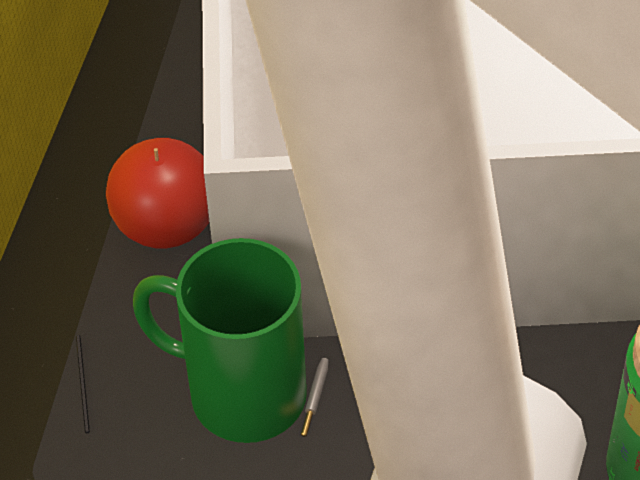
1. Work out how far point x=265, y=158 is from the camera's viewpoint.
103.9 cm.
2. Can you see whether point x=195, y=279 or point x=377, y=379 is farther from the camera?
Point x=195, y=279.
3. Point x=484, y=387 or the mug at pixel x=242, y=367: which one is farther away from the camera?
The mug at pixel x=242, y=367.
